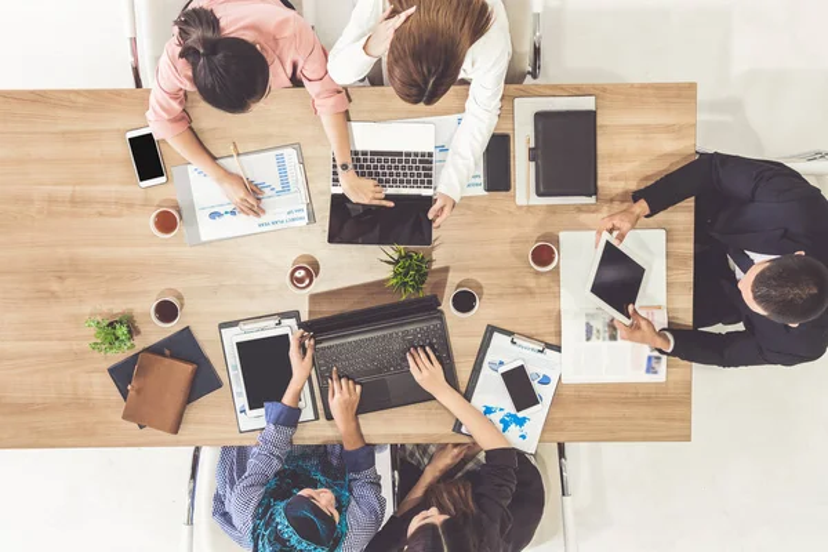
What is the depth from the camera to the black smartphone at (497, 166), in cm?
162.9
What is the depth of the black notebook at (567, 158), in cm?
160.5
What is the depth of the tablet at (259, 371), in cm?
167.4
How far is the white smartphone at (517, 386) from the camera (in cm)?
164.5
